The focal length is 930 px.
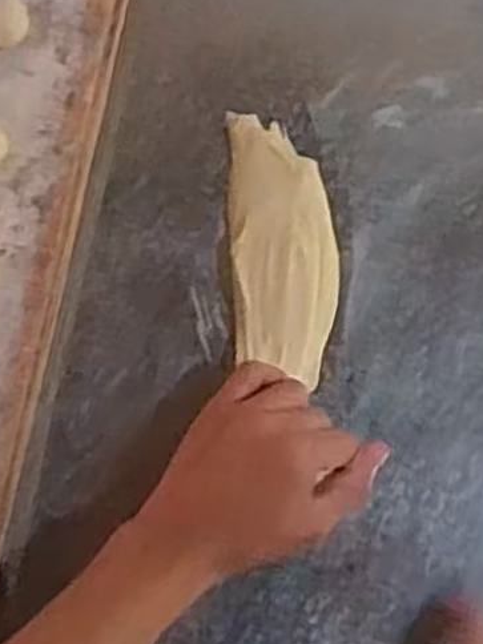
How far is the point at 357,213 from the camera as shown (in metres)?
0.61

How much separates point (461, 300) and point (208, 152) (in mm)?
195

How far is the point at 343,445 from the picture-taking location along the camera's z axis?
1.692 ft

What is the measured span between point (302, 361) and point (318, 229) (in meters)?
0.09

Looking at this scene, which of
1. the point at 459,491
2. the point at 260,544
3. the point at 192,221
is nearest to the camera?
the point at 260,544

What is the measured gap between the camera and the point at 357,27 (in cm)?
66.9

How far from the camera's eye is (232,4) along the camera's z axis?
676 millimetres

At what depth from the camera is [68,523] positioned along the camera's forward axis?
1.839 feet

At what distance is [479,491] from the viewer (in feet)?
1.82

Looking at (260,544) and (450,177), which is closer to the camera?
(260,544)

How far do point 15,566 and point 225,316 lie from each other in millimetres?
195

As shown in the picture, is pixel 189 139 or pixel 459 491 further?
pixel 189 139

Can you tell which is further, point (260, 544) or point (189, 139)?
point (189, 139)

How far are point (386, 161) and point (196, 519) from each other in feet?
0.91

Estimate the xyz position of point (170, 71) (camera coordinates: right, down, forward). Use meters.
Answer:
(-0.050, -0.177, 0.644)

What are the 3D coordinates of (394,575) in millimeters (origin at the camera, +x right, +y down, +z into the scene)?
(88, 144, 541)

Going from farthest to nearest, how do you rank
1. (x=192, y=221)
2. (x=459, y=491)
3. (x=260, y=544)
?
(x=192, y=221) > (x=459, y=491) > (x=260, y=544)

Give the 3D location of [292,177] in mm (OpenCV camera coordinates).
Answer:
(33, -95, 601)

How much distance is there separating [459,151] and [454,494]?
22.8cm

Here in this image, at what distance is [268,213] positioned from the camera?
1.943ft

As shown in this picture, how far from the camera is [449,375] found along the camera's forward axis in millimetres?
577

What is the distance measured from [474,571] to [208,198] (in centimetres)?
28.4

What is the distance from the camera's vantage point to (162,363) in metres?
0.58
